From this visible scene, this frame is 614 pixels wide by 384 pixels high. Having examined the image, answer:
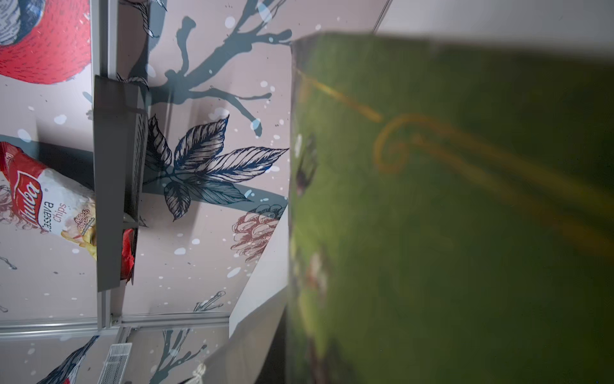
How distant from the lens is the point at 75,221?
398 millimetres

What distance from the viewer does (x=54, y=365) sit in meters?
0.646

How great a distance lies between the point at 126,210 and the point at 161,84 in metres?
0.234

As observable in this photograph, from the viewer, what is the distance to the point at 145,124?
33.2 cm

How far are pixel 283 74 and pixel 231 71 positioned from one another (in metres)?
0.106

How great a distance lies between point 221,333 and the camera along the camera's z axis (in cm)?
89.9

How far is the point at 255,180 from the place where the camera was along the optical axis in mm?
600

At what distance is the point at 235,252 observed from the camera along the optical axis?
744 mm

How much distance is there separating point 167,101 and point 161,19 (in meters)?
0.132

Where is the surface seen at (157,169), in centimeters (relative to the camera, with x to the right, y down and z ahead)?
(-35.7, -4.5, 51.8)

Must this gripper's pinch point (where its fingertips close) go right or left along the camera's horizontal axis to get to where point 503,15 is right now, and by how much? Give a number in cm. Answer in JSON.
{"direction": "right", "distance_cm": 20.9}

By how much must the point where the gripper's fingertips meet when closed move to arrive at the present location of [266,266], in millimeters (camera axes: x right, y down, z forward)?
(-121, 169, 563)

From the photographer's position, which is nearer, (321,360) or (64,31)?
(321,360)

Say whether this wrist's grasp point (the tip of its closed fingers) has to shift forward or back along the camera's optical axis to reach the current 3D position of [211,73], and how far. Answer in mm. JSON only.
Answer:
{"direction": "forward", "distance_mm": 335}

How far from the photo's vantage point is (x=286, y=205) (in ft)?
2.199

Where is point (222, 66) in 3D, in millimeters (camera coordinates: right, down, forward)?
(-165, -228, 429)

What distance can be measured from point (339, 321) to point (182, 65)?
49.8cm

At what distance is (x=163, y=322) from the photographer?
2.700ft

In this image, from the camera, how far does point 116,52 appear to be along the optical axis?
338 mm

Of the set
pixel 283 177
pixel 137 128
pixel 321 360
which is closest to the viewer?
pixel 321 360

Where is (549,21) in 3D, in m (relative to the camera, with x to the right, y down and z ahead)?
(0.220, -0.141, 0.193)

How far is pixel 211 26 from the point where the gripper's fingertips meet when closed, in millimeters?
469

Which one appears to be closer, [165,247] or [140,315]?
[165,247]

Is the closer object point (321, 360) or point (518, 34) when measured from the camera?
point (321, 360)

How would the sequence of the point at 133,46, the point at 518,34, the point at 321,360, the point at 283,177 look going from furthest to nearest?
1. the point at 283,177
2. the point at 133,46
3. the point at 518,34
4. the point at 321,360

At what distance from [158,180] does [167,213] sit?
0.344ft

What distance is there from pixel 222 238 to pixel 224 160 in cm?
27.1
